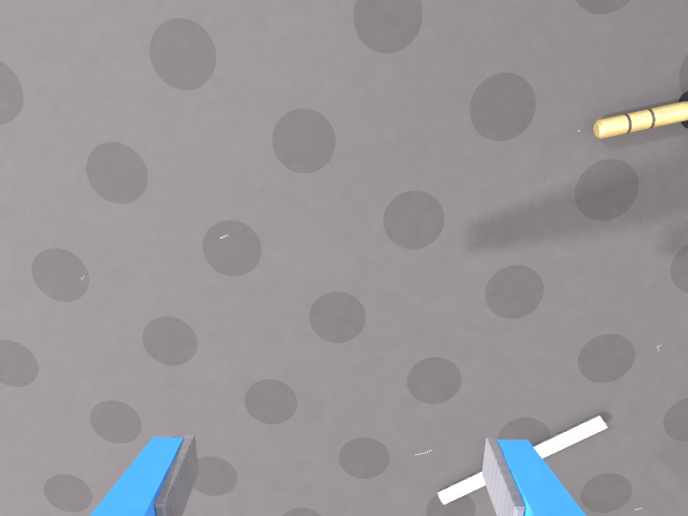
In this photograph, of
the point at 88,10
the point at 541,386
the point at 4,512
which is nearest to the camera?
the point at 88,10

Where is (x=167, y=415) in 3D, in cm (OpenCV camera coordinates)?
(-7.7, 6.9, 21.8)

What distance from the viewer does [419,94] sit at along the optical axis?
0.17 meters

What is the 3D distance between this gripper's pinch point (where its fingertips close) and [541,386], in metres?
0.13

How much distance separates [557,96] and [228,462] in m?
0.20

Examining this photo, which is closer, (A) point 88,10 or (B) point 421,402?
(A) point 88,10

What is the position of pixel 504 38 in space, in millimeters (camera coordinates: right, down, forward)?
(53, -73, 166)

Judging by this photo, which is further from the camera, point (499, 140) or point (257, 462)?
point (257, 462)

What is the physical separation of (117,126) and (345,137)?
0.269 feet

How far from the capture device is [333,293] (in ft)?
0.65

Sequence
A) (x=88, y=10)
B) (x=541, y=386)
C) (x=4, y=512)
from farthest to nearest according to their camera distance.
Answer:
(x=4, y=512) > (x=541, y=386) > (x=88, y=10)

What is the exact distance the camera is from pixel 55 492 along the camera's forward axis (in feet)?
0.77

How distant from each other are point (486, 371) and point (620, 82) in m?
0.12

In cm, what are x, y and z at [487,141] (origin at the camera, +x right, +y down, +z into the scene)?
(5.1, -4.1, 17.7)

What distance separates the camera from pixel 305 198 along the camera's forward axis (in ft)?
0.61

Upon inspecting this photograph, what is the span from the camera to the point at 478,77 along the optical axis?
17.0 centimetres

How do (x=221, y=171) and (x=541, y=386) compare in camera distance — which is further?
(x=541, y=386)

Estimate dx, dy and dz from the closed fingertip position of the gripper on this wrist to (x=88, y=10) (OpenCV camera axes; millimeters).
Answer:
(-85, -125, 58)

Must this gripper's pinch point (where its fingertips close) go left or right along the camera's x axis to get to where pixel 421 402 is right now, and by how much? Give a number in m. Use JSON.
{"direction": "right", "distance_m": 0.034}

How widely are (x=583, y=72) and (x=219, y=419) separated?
19.7cm

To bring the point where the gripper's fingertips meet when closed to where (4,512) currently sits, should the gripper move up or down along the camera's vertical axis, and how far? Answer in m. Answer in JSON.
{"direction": "down", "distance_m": 0.080}

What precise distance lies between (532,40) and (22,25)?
172 mm

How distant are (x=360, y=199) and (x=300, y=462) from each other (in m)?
0.12

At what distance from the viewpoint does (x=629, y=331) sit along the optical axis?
0.20 meters

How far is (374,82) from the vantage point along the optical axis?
0.561ft

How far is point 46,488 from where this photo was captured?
0.766 ft

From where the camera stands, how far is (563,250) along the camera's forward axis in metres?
0.19
